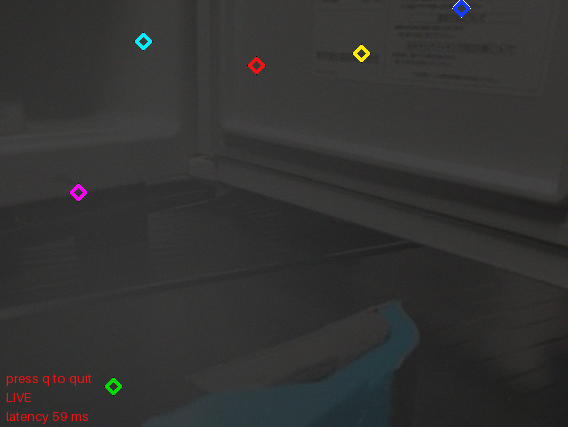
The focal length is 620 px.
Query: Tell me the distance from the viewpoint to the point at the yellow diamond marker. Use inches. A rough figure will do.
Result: 14 in
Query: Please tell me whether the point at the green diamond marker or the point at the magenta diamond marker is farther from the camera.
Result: the point at the magenta diamond marker
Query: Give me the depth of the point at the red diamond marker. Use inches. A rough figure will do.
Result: 16 in
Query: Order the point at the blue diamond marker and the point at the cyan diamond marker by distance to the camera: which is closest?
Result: the point at the blue diamond marker
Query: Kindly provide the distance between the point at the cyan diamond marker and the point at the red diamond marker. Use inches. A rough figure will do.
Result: 5 in
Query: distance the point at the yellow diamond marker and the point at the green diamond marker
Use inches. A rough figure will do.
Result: 8 in
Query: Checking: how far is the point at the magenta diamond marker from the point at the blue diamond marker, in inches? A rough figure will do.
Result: 11 in
